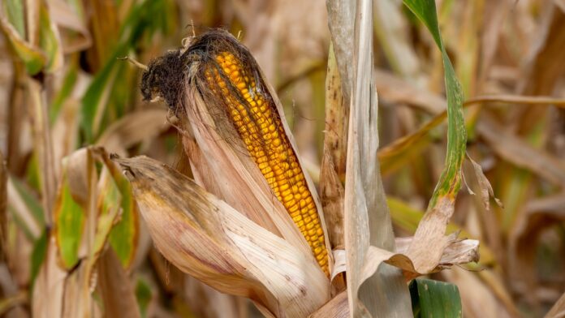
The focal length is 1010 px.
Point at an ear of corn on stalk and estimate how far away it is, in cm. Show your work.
Position in the image: (246, 118)
Edge pixels: (187, 48), (329, 272)
Size in pixels = √((329 - 187)² + (272 - 48)²) = 265 px
Actual size ≈ 17.5 cm
Depth = focal length × actual size / size in pixels = 1010 × 17.5 / 265 = 66.7 cm
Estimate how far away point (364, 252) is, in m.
0.63
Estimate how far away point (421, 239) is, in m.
0.65
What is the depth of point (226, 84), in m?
0.65
